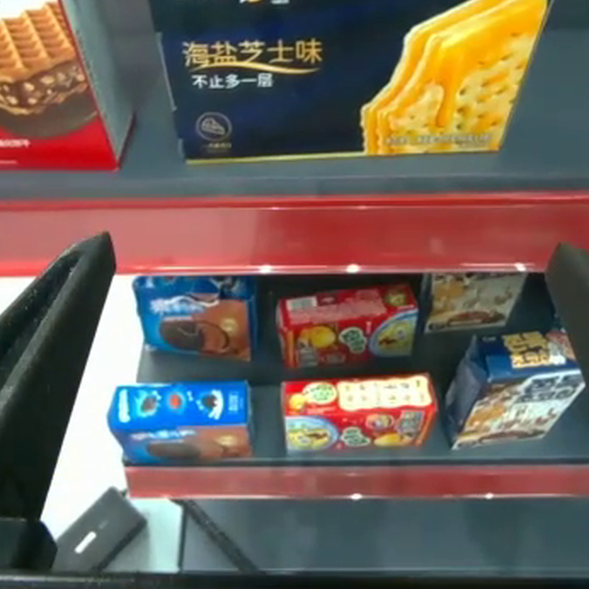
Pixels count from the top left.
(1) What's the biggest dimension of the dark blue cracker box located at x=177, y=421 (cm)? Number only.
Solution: 12.9
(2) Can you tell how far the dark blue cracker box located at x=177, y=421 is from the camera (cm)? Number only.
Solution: 51.6
